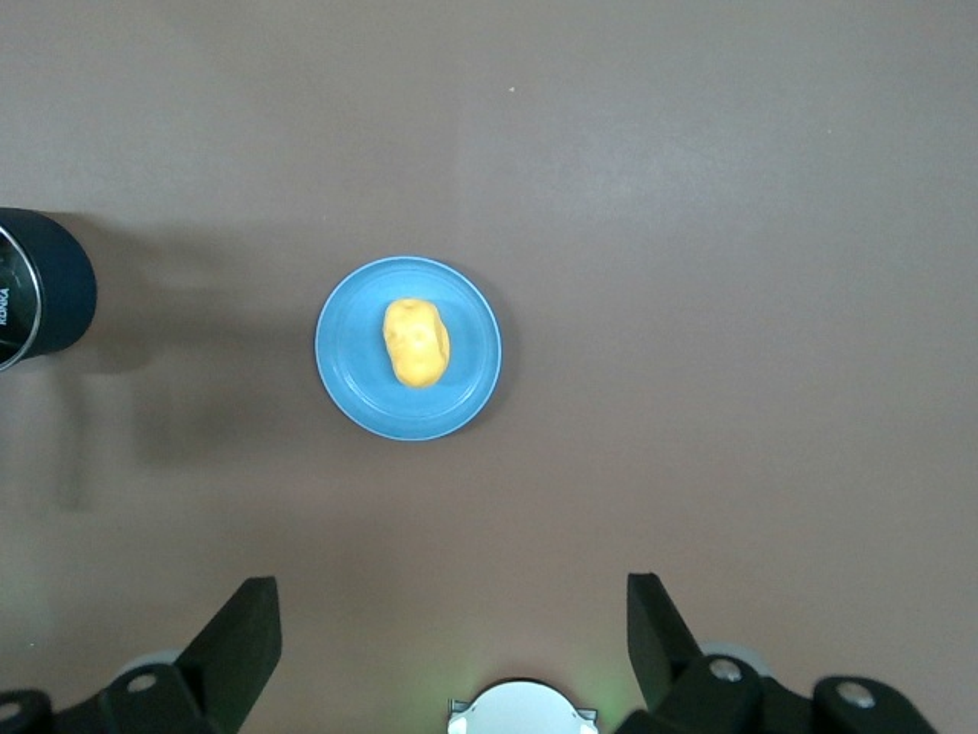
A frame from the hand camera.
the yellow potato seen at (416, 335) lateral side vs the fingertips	left
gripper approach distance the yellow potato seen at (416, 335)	0.43 meters
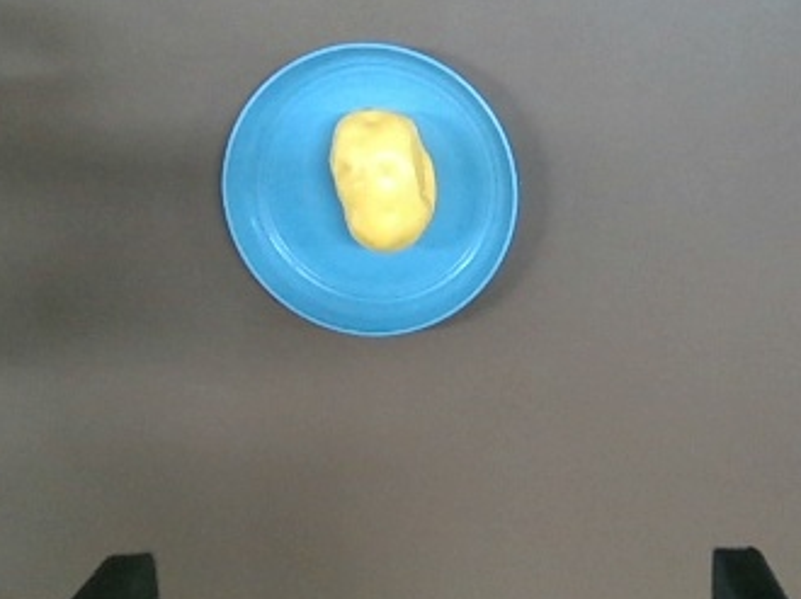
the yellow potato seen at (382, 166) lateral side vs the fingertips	left
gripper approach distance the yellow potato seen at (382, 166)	0.43 meters
